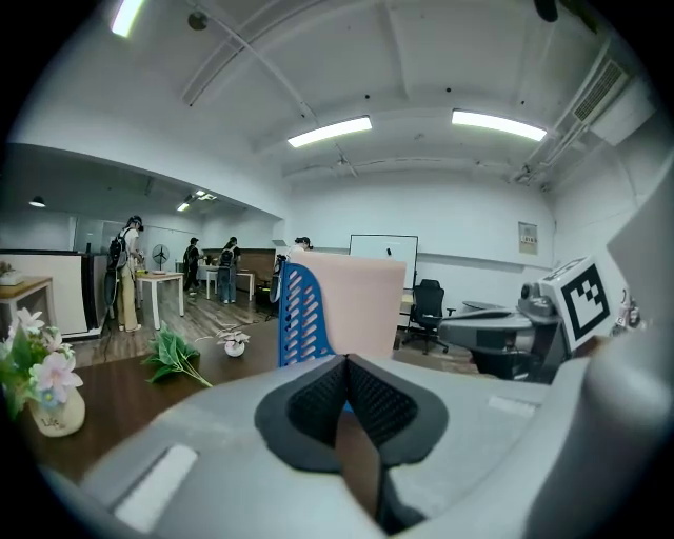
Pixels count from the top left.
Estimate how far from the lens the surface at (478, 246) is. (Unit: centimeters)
213.6
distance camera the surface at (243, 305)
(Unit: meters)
3.184
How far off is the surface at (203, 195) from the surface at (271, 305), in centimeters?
353.5
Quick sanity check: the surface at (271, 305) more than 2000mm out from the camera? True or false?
True.
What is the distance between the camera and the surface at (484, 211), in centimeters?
205.5
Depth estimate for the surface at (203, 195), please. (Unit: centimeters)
318.2
